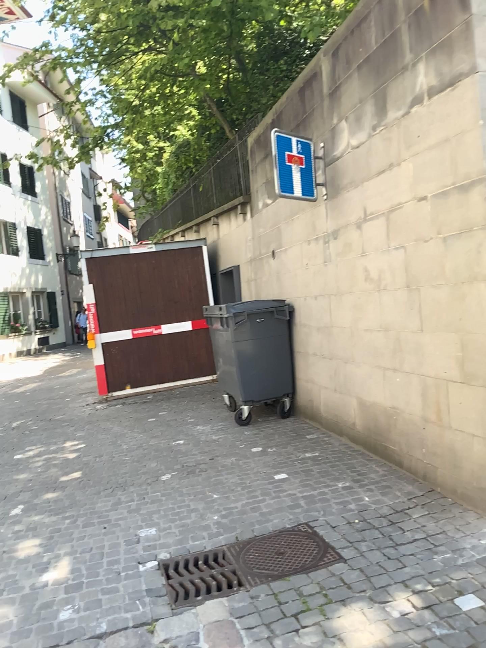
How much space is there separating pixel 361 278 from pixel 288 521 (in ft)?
6.52

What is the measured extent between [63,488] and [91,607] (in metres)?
1.83

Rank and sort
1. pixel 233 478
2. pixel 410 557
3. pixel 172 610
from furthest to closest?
1. pixel 233 478
2. pixel 410 557
3. pixel 172 610

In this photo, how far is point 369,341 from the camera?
168 inches

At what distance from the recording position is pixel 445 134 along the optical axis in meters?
3.18

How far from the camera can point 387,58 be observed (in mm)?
3732

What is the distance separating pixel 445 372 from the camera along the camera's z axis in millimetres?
3328

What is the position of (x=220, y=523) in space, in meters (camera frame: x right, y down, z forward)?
(-0.15, 1.27, 3.41)

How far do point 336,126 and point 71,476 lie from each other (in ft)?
12.3

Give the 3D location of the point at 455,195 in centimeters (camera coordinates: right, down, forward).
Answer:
(123, -74, 312)

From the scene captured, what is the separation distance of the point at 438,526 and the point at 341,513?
0.57 m

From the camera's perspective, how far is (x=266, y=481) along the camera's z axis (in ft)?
13.3

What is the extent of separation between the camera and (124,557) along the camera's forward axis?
311cm

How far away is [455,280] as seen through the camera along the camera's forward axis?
3.18 m

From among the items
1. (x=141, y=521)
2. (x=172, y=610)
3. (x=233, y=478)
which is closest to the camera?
(x=172, y=610)

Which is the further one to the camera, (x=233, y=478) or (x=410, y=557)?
(x=233, y=478)

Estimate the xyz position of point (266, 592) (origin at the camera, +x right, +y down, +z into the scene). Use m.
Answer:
(0.10, 1.29, 2.58)

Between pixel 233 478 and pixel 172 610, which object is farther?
pixel 233 478

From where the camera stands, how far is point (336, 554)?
2848 mm

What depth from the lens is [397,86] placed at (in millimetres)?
3623

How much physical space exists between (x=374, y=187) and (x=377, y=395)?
158cm

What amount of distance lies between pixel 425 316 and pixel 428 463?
97 centimetres
